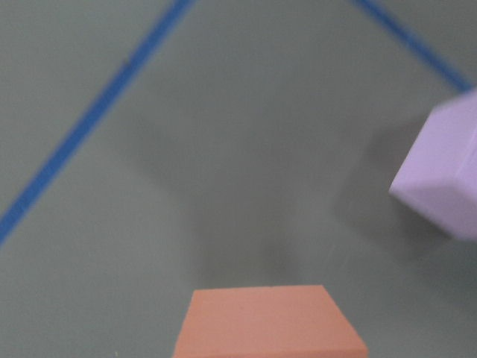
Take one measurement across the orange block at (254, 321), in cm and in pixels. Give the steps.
Actual size ≈ 6.1 cm
Endpoints: (184, 321), (347, 321)
Apparent size = 347 - 184 = 163 px
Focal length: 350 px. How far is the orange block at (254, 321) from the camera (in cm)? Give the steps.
Depth = focal length · actual size / apparent size = 350 · 6.1 / 163 = 13.1 cm
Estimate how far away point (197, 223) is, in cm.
22.7
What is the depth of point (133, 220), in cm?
22.2
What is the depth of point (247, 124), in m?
0.23
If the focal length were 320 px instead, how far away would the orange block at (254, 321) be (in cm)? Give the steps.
Depth = focal length · actual size / apparent size = 320 · 6.1 / 163 = 12.0 cm
